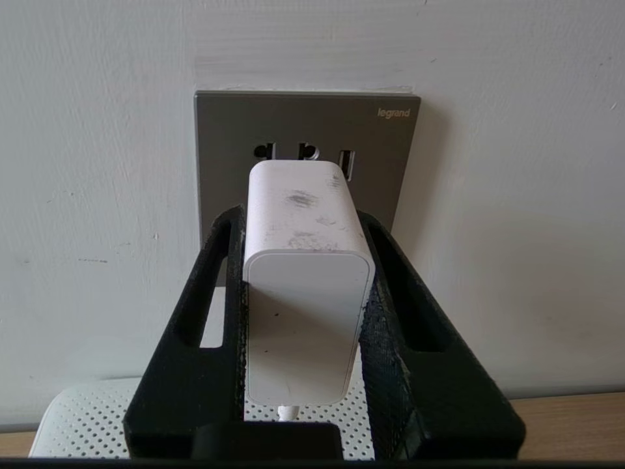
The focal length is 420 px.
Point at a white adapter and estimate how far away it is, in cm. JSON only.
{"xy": [306, 293], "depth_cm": 10.0}
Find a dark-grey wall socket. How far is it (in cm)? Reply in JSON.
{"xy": [234, 131], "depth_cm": 16.3}
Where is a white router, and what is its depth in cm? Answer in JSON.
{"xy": [85, 423], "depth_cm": 21.5}
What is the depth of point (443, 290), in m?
0.224
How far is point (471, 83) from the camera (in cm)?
16.9
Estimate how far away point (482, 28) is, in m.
0.160
